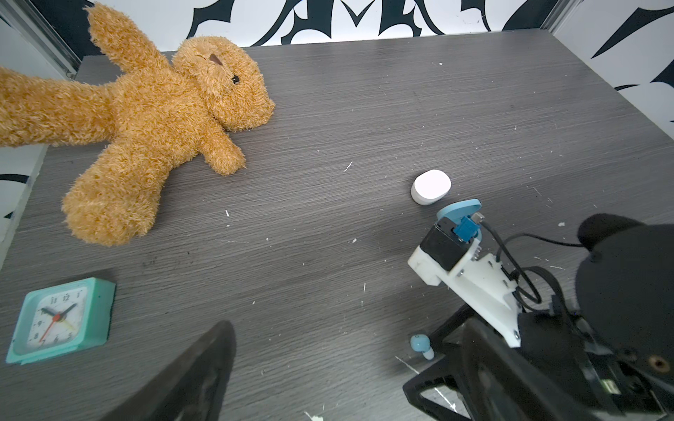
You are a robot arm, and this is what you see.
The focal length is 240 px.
**Question:** Please report the distance between the lens and pixel [141, 94].
[A] 0.29 metres
[B] 0.41 metres
**Answer:** [A]

**Question:** Please tell me the depth of pixel [342, 228] as seen from the camera.
[A] 0.23 metres
[B] 0.47 metres
[C] 0.16 metres
[D] 0.33 metres
**Answer:** [D]

**Question:** Identify the one closer to the camera: pixel [67, 377] or pixel [70, 35].
[A] pixel [70, 35]
[B] pixel [67, 377]
**Answer:** [B]

**Question:** What's the depth to pixel [470, 52]?
[A] 1.22 metres
[B] 5.34 metres
[C] 0.59 metres
[D] 2.56 metres
**Answer:** [C]

**Question:** Order pixel [166, 226] and pixel [571, 372] by distance to the camera: which is closest?
[A] pixel [571, 372]
[B] pixel [166, 226]
**Answer:** [A]

